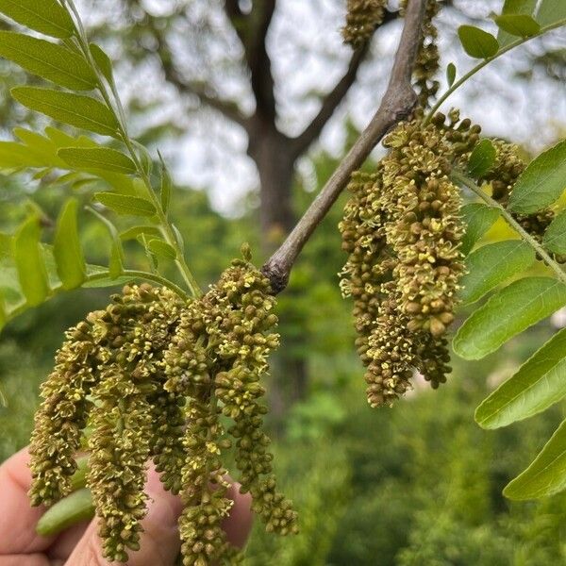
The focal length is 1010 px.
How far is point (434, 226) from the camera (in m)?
0.204
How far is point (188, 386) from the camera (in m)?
0.217
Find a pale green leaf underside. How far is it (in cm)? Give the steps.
Pixel: (69, 248)
Edge pixels: (67, 201), (71, 288)
Span in the image = √((71 - 67)² + (288 - 201)²) = 87 px
Real span ≈ 1.8 cm
Depth = focal length × real span / span in the image = 1010 × 1.8 / 87 = 20.9 cm
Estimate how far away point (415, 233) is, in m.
0.206
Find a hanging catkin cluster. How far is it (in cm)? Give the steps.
Pixel: (163, 410)
Edge pixels: (109, 557), (237, 260)
Span in the image = √((237 - 109)² + (557 - 260)²) = 323 px
Real span ≈ 7.0 cm
Depth = focal length × real span / span in the image = 1010 × 7.0 / 323 = 21.9 cm
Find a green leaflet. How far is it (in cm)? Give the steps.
Pixel: (69, 108)
Edge pixels: (11, 90), (118, 125)
Span in the image = √((118 - 11)² + (125 - 90)²) = 113 px
Real span ≈ 2.6 cm
Depth = focal length × real span / span in the image = 1010 × 2.6 / 113 = 23.2 cm
